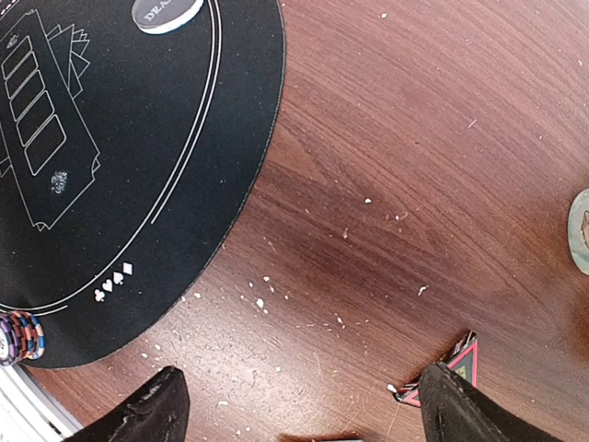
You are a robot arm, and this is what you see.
how far is point [46, 270] from point [506, 194] in real life
A. 34.9 inches
B. 21.9 inches
C. 13.7 inches
Answer: C
Range to point [241, 319]?
A. 7.2 inches
B. 3.8 inches
C. 13.8 inches
D. 26.5 inches
Answer: A
Estimate the real-world distance between point [241, 319] and point [494, 203].
A. 1.7 inches
B. 3.5 inches
C. 7.4 inches
Answer: C
In this picture, how far from the camera is point [494, 203]?
A. 7.5 inches
B. 4.1 inches
Answer: A
Point [98, 67] and point [141, 109]: distance?
A. 2.7 inches
B. 1.7 inches
C. 1.1 inches
D. 0.7 inches
Answer: A
Range to point [46, 270]?
A. 7.2 inches
B. 70.5 inches
C. 15.5 inches
D. 33.0 inches
Answer: A
From where this photo was taken, how far away is point [141, 109]?
A. 2.1 inches
B. 4.1 inches
C. 1.1 inches
D. 7.7 inches
Answer: D
Tell me how far into the scene point [98, 67] sits, measured from the camera.
A. 7.9 inches
B. 17.8 inches
C. 5.2 inches
D. 11.8 inches
Answer: A
